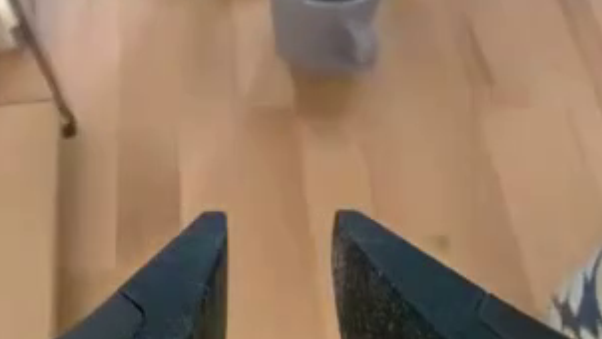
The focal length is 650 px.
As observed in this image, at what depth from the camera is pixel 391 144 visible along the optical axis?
507 mm

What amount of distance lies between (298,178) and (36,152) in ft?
0.626

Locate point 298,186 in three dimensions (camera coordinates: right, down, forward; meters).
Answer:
(-0.004, 0.012, 0.487)

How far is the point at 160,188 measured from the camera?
0.479 metres

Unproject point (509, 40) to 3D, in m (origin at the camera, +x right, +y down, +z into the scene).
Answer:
(0.171, -0.108, 0.554)

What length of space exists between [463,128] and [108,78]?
286 mm

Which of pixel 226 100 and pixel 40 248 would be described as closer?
pixel 40 248

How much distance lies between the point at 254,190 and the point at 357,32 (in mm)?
137

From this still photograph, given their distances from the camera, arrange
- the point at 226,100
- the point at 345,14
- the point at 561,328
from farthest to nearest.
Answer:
the point at 226,100 → the point at 345,14 → the point at 561,328

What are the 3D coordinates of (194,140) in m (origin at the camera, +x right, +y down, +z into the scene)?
(-0.084, -0.023, 0.498)

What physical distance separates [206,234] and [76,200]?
16.03 inches

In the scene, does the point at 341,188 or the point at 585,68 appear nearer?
the point at 341,188

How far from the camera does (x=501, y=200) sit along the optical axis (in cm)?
49.3

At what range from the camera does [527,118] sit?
1.717 ft

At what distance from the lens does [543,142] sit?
1.692 ft

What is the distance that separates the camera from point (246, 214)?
0.475 metres

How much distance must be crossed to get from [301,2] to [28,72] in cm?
24.3

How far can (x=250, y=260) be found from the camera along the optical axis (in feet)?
1.512

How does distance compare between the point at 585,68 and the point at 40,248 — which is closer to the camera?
the point at 40,248

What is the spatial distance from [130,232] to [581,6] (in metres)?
0.421

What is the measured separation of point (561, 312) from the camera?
0.397 meters

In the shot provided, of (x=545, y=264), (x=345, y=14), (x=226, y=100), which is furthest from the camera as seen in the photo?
(x=226, y=100)

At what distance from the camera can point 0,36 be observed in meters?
0.479
